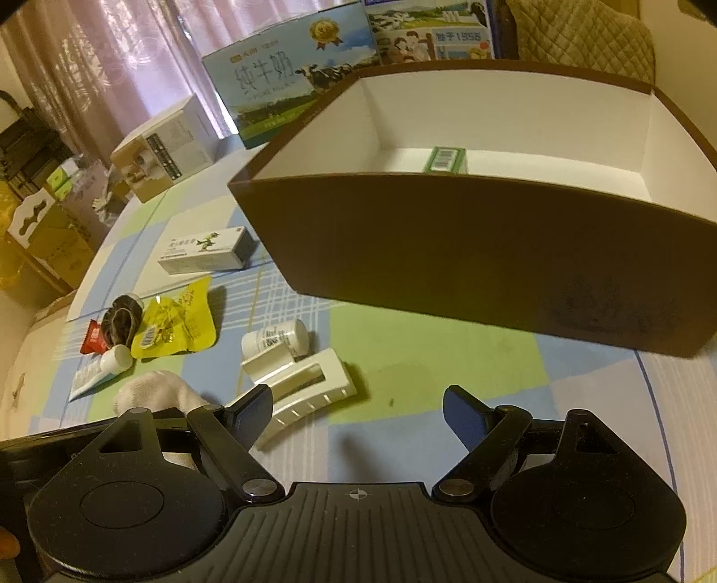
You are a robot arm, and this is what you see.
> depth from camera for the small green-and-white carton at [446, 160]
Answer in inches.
10.1 inches
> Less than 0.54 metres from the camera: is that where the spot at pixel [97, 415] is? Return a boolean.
true
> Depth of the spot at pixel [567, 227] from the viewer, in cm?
13.2 centimetres
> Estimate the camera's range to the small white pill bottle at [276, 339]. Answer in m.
0.236 metres
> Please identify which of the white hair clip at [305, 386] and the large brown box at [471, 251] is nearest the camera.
the large brown box
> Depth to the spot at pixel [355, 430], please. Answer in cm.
20.7 centimetres
